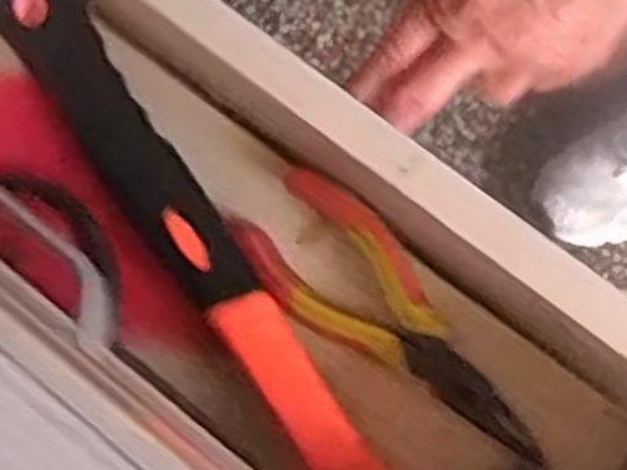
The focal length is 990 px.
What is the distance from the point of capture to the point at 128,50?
1.495 ft

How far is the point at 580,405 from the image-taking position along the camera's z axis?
41.2cm

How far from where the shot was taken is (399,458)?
0.413m

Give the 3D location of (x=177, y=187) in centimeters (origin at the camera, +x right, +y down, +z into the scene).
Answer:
(-5.9, -2.2, 45.3)

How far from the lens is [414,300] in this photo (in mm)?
425

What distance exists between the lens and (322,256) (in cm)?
43.7

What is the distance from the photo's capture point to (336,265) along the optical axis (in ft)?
1.431

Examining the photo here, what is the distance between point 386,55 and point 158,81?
10.3 cm

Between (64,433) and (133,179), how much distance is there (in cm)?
29.8

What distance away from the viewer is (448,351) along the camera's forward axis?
421mm

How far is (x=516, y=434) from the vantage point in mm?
412

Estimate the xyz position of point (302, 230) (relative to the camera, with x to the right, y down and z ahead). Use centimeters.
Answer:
(-0.3, -0.2, 43.9)

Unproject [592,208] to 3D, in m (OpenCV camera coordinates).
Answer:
(0.268, -0.025, 0.921)

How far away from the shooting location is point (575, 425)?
41.1 cm
